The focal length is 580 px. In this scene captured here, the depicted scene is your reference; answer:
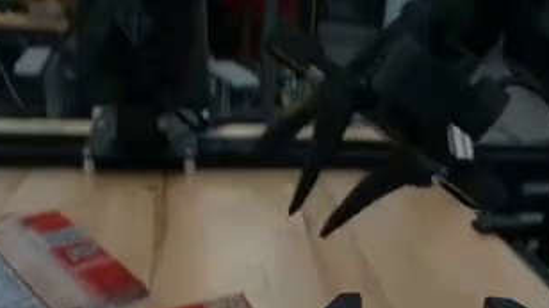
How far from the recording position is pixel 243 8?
3.355 m

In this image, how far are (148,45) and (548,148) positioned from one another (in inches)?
21.92

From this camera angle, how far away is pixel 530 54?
330mm

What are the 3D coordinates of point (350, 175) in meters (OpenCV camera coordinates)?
(0.100, 0.028, 0.754)

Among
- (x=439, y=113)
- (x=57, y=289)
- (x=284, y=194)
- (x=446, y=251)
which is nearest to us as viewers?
(x=439, y=113)

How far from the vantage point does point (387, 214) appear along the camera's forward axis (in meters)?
0.636

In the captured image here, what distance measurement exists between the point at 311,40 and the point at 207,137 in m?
0.444

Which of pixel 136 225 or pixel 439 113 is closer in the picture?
pixel 439 113

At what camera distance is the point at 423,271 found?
512 mm

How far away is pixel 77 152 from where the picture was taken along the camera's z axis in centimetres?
73.5

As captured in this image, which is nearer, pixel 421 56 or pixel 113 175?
pixel 421 56

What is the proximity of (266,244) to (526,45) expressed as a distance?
31.2 centimetres

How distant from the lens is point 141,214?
61.1 centimetres

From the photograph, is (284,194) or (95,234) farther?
(284,194)

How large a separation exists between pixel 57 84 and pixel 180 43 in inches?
87.59

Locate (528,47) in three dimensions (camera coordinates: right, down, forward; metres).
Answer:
(0.150, -0.064, 0.330)

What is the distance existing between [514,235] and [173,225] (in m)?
0.358

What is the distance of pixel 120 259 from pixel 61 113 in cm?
235.7

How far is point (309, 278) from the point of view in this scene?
19.53 inches

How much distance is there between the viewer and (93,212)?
2.006 feet

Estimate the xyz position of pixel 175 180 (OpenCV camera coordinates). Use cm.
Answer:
(-11.2, 3.3, 70.4)

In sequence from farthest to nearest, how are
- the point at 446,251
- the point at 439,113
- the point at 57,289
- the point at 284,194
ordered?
the point at 284,194, the point at 446,251, the point at 57,289, the point at 439,113

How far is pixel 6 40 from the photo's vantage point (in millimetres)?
3129
